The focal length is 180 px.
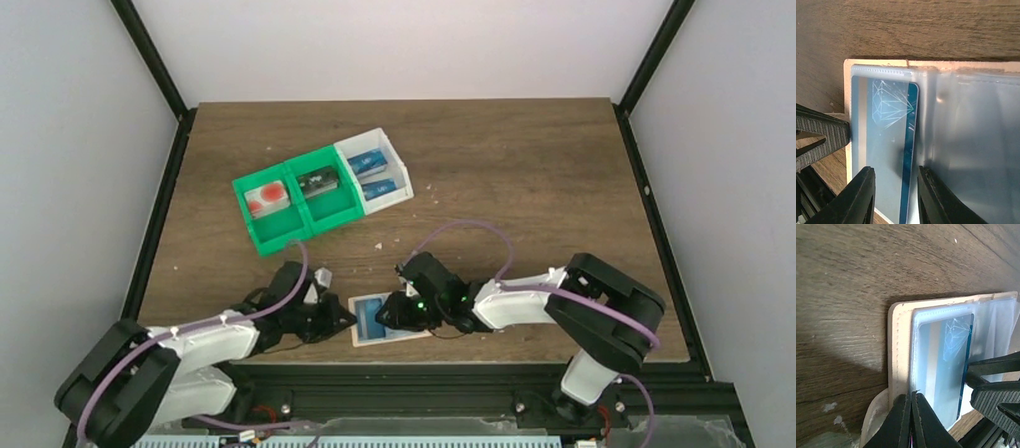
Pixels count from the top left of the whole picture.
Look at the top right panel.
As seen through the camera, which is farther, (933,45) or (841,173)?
(841,173)

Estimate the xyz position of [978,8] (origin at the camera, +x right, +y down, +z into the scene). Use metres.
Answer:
(0.027, -0.040, 0.071)

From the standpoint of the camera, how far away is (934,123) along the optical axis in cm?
8.7

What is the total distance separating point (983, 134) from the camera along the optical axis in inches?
2.94

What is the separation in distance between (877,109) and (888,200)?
0.06m

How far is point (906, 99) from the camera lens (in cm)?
9.1

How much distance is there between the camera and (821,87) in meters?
0.16

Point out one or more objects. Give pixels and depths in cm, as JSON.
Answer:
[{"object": "blue credit card", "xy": [886, 140], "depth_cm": 10.4}]

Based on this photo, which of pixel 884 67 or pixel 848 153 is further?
pixel 848 153

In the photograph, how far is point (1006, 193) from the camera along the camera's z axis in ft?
0.24

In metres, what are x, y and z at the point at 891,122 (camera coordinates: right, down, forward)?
(-0.009, 0.006, 0.099)

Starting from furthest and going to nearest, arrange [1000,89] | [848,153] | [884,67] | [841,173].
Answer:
1. [841,173]
2. [848,153]
3. [884,67]
4. [1000,89]

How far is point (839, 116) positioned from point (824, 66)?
4.6 centimetres

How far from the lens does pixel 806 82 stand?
17.8 cm

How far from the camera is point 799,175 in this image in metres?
0.23

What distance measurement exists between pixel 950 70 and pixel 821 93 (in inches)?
4.96

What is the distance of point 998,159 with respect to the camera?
7.2cm
